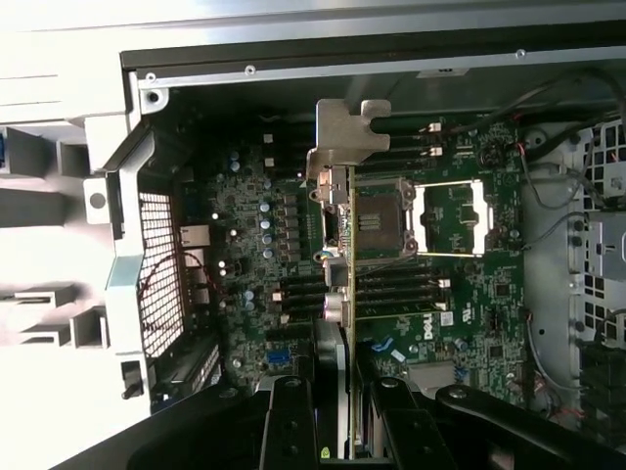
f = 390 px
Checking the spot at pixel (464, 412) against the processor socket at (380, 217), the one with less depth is the spot at pixel (464, 412).
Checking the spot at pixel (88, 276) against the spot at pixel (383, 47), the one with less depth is the spot at pixel (383, 47).
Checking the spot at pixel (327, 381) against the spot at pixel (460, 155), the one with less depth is the spot at pixel (327, 381).
